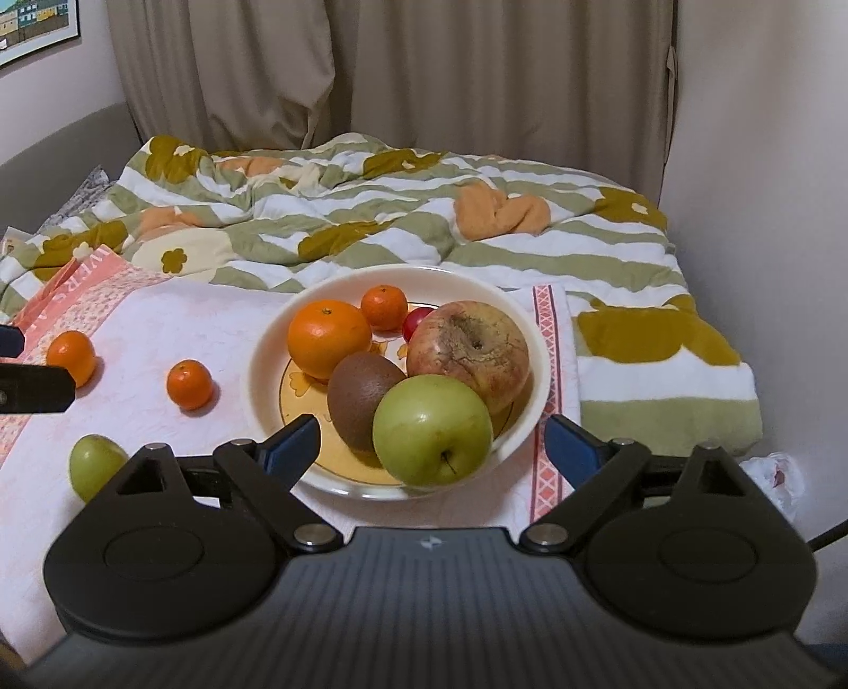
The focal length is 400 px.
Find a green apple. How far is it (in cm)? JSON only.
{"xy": [431, 431], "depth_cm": 15.9}
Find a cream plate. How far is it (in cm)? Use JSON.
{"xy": [278, 393], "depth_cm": 25.7}
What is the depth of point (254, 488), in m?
0.071
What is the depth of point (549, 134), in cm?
120.7
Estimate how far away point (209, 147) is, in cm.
132.0
